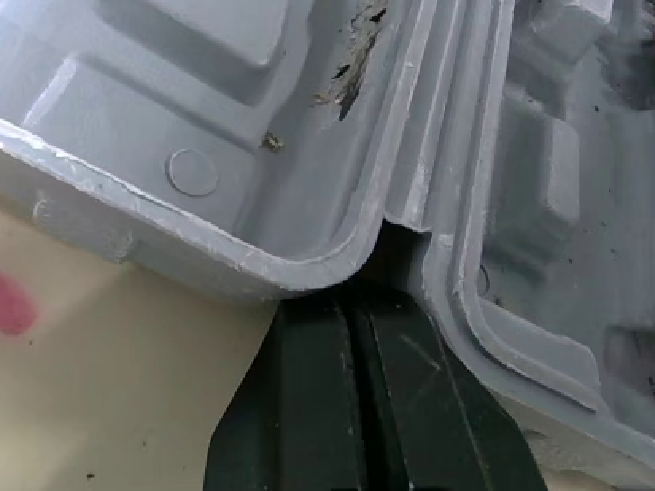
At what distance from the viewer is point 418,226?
86mm

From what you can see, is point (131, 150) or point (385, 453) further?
point (131, 150)

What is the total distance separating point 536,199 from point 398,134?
3.7 cm

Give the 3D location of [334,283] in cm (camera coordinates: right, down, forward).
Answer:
(0.1, 0.5, 7.8)

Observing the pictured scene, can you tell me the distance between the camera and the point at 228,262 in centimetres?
7.1

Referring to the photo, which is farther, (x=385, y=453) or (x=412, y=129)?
(x=412, y=129)

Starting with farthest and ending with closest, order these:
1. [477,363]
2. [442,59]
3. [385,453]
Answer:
[442,59] → [477,363] → [385,453]

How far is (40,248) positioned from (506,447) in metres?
0.062

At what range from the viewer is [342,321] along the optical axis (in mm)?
78

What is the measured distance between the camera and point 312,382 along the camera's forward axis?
67mm

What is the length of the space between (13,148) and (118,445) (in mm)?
39

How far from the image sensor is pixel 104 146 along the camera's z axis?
0.087m

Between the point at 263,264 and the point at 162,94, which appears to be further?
the point at 162,94

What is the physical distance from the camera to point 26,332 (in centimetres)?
7.7

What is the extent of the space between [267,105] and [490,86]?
0.119 feet

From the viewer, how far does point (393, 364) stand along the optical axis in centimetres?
7.0

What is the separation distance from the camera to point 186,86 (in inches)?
3.81

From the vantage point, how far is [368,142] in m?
0.092

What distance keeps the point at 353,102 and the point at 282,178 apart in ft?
0.054

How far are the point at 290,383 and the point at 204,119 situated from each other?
0.157 feet

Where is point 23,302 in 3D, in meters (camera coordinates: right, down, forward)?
(-0.040, 0.008, 0.078)

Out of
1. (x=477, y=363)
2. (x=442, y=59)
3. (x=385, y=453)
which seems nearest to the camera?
(x=385, y=453)

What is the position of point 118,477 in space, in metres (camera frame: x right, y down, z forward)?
(-0.026, 0.029, 0.077)
